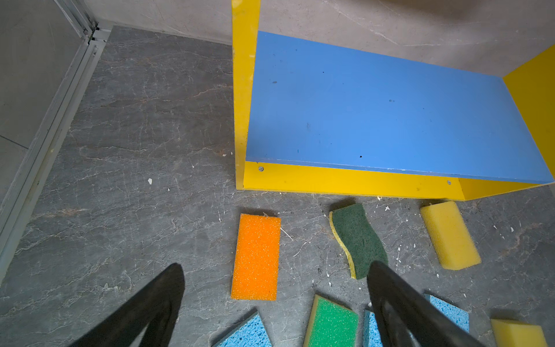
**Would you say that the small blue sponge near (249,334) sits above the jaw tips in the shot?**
No.

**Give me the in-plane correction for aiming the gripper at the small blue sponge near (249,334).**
Go 39 millimeters to the left and 236 millimeters down.

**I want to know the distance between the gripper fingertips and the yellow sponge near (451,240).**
About 440 millimeters from the yellow sponge near (451,240).

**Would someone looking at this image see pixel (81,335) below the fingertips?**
Yes.

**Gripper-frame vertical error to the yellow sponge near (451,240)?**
In the gripper's frame, the vertical correction needed to align with the yellow sponge near (451,240) is 198 millimeters down.

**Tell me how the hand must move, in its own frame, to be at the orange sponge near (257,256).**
The TCP reaches the orange sponge near (257,256) after a tool-frame translation of 31 millimeters to the left, 168 millimeters down and 151 millimeters forward.

